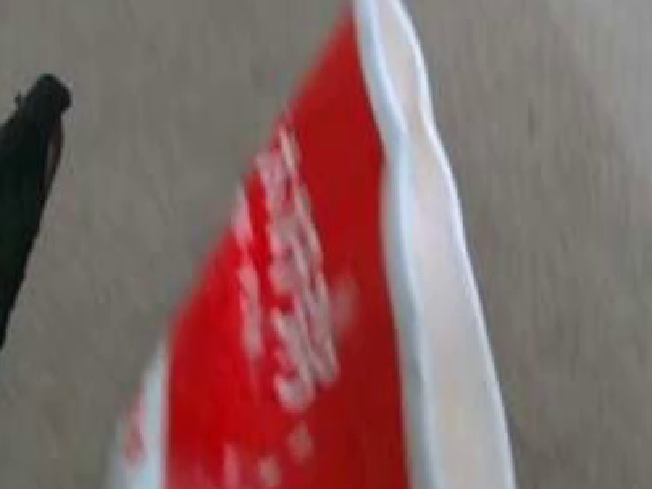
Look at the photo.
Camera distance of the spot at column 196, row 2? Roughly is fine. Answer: approx. 26 cm
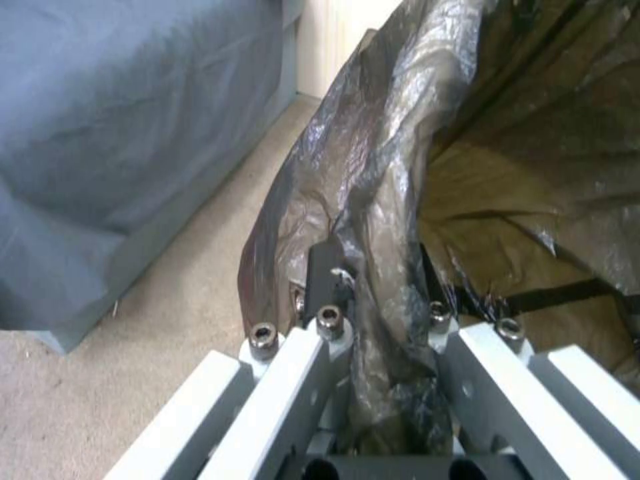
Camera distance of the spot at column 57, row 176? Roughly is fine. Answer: approx. 35 cm
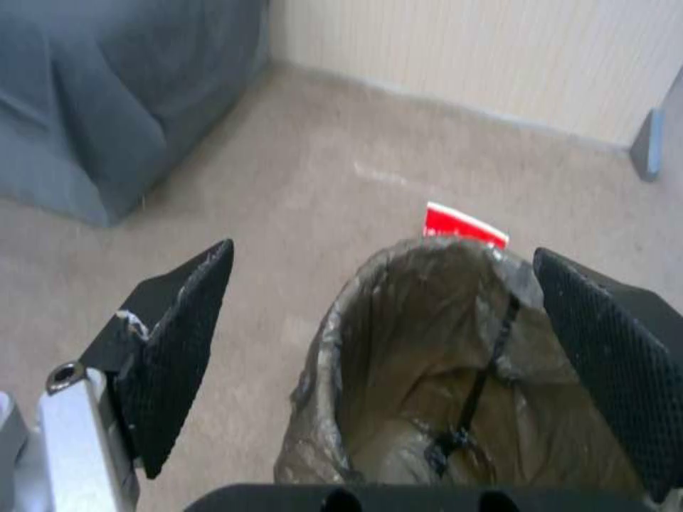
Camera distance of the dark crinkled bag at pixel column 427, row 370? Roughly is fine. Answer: approx. 42 cm
